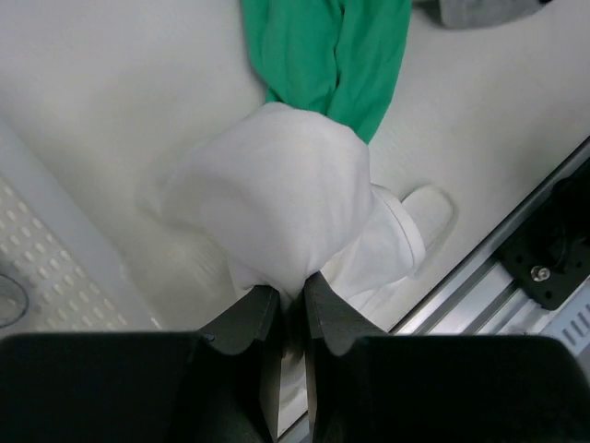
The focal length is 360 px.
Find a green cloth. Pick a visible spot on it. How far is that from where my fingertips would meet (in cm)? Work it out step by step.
Where the fingertips would meet: at (293, 269), depth ≈ 14.9 cm
Green cloth: at (326, 55), depth ≈ 27.4 cm
Forward = object depth - fingertip depth = 27.4 - 14.9 = 12.5 cm
Right of the fingertips ≈ 2.4 cm
Down from the fingertips ≈ -14.8 cm
Total distance = √(forward² + right² + down²) = √(12.5² + 2.4² + (-14.8)²) = 19.5 cm
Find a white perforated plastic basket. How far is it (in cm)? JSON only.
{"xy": [68, 271], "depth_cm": 26.1}
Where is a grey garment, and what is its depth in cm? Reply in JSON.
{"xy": [459, 14], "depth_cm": 32.5}
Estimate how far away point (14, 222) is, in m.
0.26
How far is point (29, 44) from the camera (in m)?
0.27
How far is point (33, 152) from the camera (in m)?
0.27
